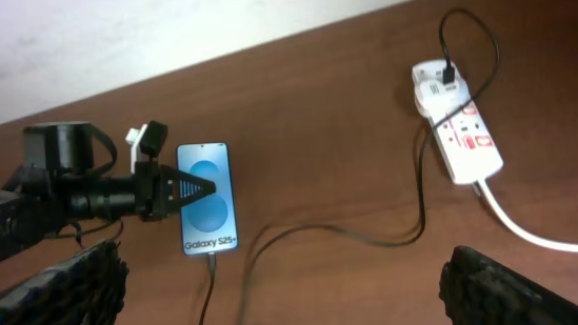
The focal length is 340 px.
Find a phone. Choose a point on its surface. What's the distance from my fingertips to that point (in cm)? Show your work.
Where the fingertips would meet: at (285, 260), depth ≈ 9.5 cm
Phone: at (208, 215), depth ≈ 47.4 cm
Forward = object depth − fingertip depth = 47.4 − 9.5 = 37.9 cm
Right of the fingertips ≈ -10.7 cm
Down from the fingertips ≈ 7.7 cm
Total distance = √(forward² + right² + down²) = √(37.9² + (-10.7)² + 7.7²) = 40.1 cm
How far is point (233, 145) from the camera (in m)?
0.606
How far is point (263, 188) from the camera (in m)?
0.542
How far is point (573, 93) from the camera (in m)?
0.489
